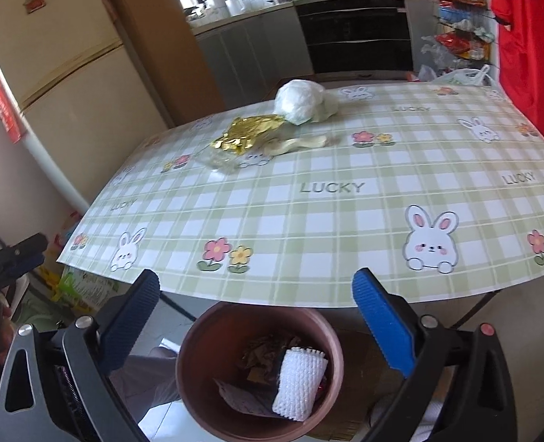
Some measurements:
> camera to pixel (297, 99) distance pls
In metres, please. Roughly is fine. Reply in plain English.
I'd estimate 0.41 meters.
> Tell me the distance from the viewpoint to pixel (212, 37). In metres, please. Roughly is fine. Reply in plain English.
That's 1.07 meters.
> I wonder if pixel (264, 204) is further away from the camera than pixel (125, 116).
No
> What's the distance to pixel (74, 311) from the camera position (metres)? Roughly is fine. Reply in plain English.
0.85 meters, roughly.
